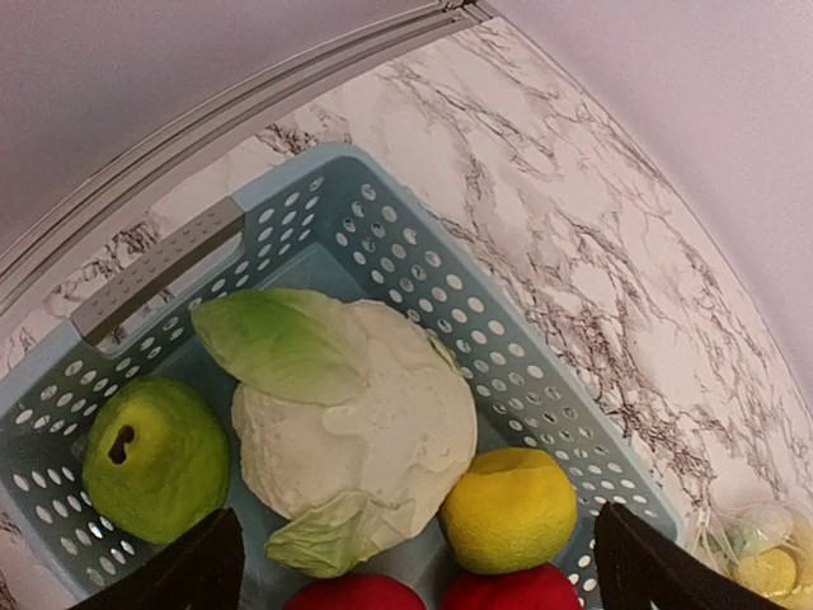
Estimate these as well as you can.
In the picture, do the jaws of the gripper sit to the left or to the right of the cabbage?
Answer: Right
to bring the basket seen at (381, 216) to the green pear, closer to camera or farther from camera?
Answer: Closer
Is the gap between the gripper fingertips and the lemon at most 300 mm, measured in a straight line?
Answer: Yes
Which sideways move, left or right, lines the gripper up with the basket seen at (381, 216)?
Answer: Left
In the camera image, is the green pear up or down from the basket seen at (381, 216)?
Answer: Down
